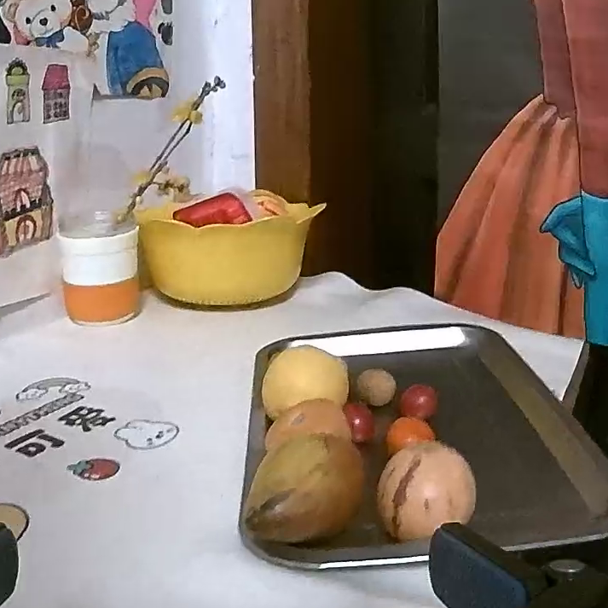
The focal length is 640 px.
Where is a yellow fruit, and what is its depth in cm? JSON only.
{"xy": [306, 379], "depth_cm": 38.2}
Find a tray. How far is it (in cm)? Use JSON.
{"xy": [541, 437], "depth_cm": 35.8}
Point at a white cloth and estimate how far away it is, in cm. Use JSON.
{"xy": [131, 581], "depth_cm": 27.3}
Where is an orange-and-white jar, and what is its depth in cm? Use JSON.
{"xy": [101, 269], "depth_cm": 60.1}
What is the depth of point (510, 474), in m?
0.332
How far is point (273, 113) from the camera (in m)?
0.737
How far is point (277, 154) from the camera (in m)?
0.754
